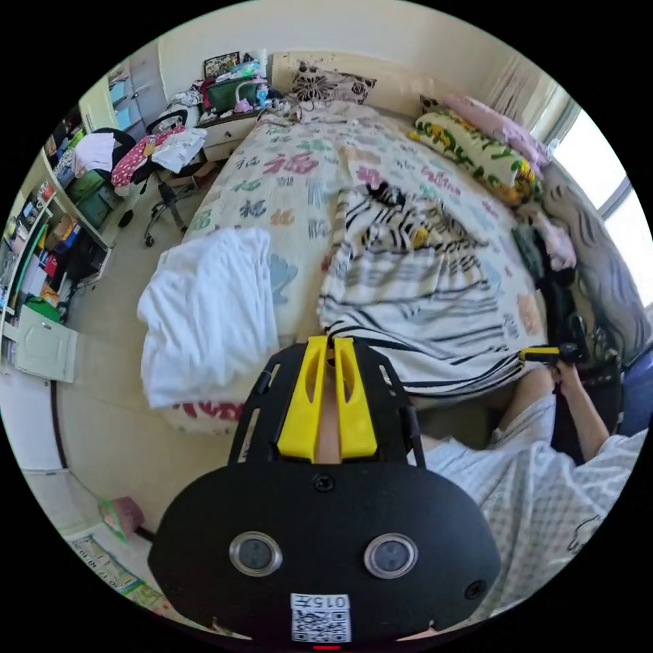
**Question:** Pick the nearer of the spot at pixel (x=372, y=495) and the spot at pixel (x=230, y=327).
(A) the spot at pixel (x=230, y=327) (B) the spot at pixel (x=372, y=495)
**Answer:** B

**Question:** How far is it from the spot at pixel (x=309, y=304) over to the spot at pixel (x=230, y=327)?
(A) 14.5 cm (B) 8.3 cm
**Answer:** A

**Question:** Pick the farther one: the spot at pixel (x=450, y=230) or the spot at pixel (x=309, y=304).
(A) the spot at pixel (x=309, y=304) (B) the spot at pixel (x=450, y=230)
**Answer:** B

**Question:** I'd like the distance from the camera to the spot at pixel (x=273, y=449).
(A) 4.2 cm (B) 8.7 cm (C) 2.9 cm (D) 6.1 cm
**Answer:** D

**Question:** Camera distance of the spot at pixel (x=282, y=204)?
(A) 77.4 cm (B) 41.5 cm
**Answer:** B

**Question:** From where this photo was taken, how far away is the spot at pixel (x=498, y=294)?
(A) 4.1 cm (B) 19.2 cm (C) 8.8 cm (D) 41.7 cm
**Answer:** D

